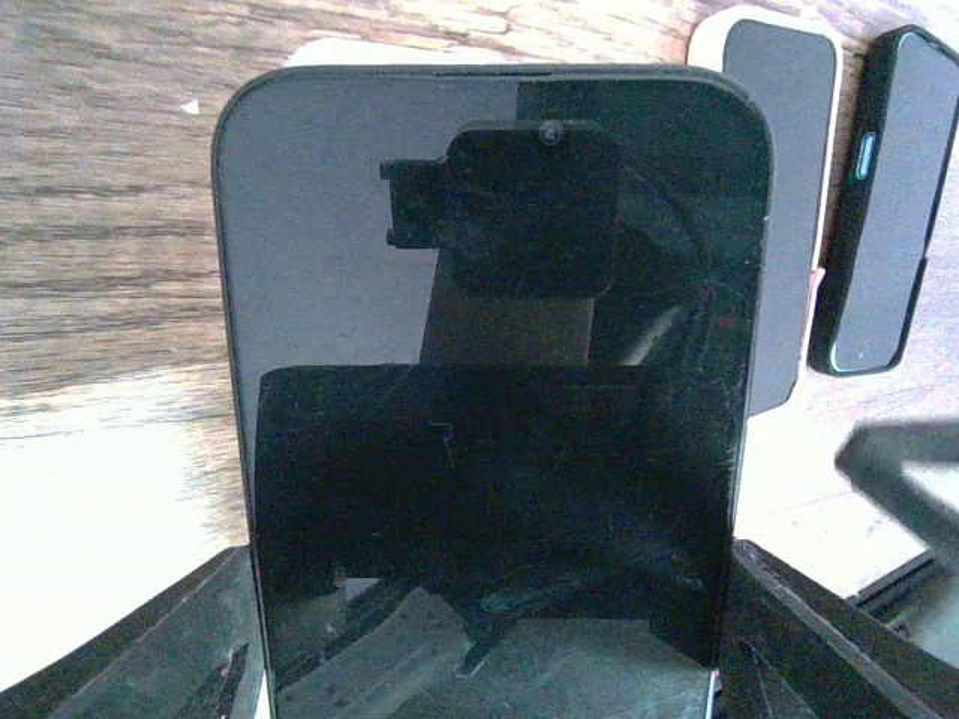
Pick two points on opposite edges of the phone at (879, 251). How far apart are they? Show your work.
Actual size ≈ 15.1 cm
Edge pixels: (855, 373), (923, 30)
Size in pixels = √((923 - 855)² + (373 - 30)²) = 350 px
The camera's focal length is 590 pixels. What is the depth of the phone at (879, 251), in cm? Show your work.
Distance from the camera = focal length · actual size / size in pixels = 590 · 15.1 / 350 = 25.5 cm
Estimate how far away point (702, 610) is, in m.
0.086
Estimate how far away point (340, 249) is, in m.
0.075
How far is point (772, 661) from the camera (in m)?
0.077
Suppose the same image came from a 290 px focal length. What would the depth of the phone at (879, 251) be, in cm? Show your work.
Distance from the camera = focal length · actual size / size in pixels = 290 · 15.1 / 350 = 12.5 cm
